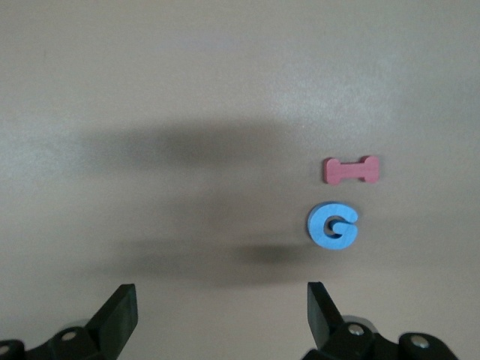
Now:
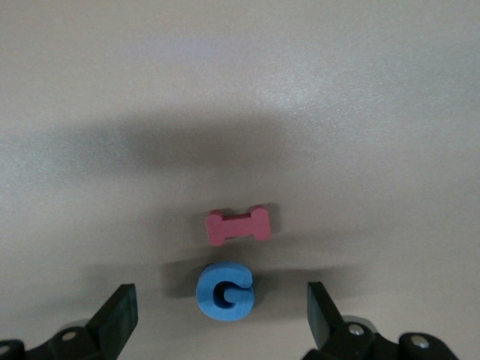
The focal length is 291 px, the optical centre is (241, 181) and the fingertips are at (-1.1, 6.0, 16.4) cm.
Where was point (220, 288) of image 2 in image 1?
[330, 221]
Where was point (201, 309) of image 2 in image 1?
[312, 238]
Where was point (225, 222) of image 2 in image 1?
[342, 166]
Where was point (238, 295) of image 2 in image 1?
[345, 228]
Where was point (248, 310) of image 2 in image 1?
[352, 240]
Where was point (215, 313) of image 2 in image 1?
[324, 242]
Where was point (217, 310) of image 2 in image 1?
[326, 239]
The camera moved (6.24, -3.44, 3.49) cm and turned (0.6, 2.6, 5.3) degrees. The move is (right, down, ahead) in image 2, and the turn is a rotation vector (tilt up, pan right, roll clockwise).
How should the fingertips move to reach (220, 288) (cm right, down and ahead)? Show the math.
Same point in image 1: (330, 221)
Lens distortion: small
With the camera's turn undone = (330, 221) rotated by (-0.6, -2.6, -5.3) degrees = (319, 216)
Parallax in x = 319 - 220 = 99 px
Pixels from centre = 319 - 241 = 78 px
Depth = (focal length * move right - pixels from centre * move ahead) / parallax = (291 * 6.24 - 78 * 3.49) / 99 = (1815.84 - 272.22) / 99 = 1543.62 / 99 = 15.6 cm
Right of the camera = (x - centre x) * depth / focal length = (220 - 241) * 15.6 / 291 = -1.1 cm
Down from the camera = (y - centre y) * depth / focal length = (288 - 181) * 15.6 / 291 = 5.7 cm
From the fingertips = (right, down, depth) - fingertips = (-1.1, 5.7, 15.6) - (-1.1, 6.0, 16.4) = (0.0, -0.3, -0.8) cm
Would the fingertips close on that exact spot? yes
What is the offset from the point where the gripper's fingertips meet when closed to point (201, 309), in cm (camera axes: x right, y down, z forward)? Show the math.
Same point in image 1: (312, 238)
Lens distortion: small
With the camera's turn undone = (312, 238) rotated by (-0.6, -2.6, -5.3) degrees = (303, 234)
Parallax in x = 303 - 201 = 102 px
Pixels from centre = 303 - 241 = 62 px
Depth = (focal length * move right - pixels from centre * move ahead) / parallax = (291 * 6.24 - 62 * 3.49) / 102 = (1815.84 - 216.38) / 102 = 1599.46 / 102 = 15.7 cm
Right of the camera = (x - centre x) * depth / focal length = (201 - 241) * 15.7 / 291 = -2.2 cm
Down from the camera = (y - centre y) * depth / focal length = (309 - 181) * 15.7 / 291 = 6.9 cm
From the fingertips = (right, down, depth) - fingertips = (-2.2, 6.9, 15.7) - (-1.1, 6.0, 16.4) = (-1.1, 0.9, -0.7) cm
Would the fingertips close on that exact spot? yes
